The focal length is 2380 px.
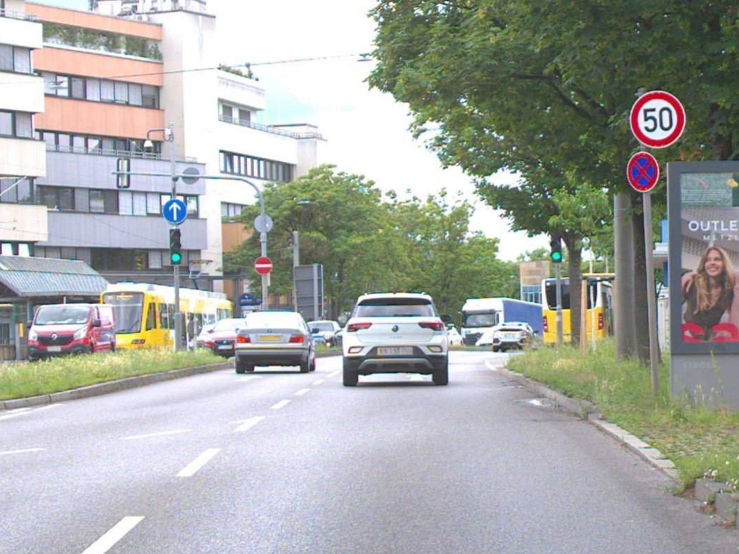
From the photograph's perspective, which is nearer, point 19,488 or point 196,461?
point 19,488

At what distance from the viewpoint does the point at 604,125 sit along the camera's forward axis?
119 ft

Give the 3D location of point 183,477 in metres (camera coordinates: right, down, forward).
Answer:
(-1.35, 1.45, 17.30)

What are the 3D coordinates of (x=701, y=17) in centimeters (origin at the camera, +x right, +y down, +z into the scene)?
(372, -290, 2662)

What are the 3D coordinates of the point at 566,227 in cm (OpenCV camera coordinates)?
(433, -108, 5231)

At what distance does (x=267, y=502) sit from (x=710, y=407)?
371 inches

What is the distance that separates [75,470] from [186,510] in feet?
10.5

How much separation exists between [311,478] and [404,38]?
19200 mm

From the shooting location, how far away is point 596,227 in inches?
2032

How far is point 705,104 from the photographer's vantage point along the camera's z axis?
2756 centimetres

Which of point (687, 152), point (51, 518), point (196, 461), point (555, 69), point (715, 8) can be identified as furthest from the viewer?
point (555, 69)

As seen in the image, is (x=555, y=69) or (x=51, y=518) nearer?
(x=51, y=518)

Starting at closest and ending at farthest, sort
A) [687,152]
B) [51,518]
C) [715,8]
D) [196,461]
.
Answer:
[51,518], [196,461], [715,8], [687,152]

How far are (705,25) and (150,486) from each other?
1222 centimetres

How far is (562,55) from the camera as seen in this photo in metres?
32.1

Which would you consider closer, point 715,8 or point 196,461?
point 196,461

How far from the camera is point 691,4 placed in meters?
30.2

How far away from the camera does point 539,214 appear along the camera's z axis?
170 ft

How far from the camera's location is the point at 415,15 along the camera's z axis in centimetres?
3459

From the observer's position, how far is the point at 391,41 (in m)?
35.8

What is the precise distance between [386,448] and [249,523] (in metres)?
6.45

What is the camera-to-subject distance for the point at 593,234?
52.1 metres

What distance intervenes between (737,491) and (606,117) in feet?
70.9
